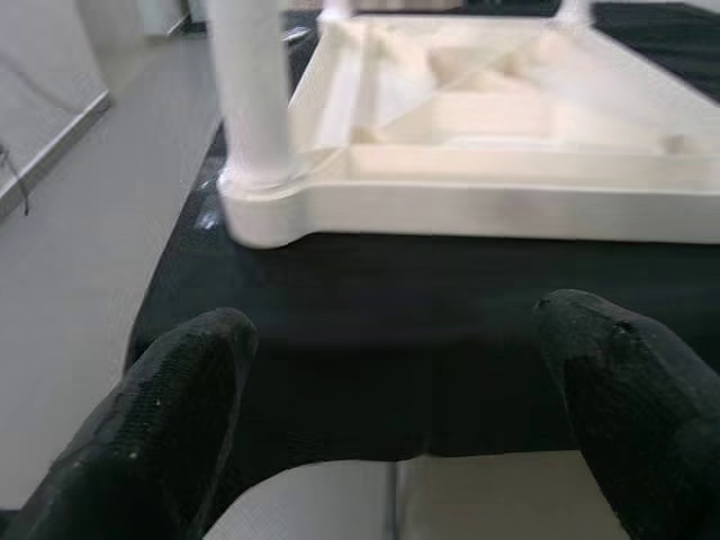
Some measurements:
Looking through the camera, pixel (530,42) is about 57.4 centimetres away.
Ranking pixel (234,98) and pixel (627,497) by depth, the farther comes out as pixel (234,98).
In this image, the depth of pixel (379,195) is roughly 24.9 centimetres.
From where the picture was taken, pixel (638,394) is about 6.7 centimetres away.
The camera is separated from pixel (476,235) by 26.4 centimetres.
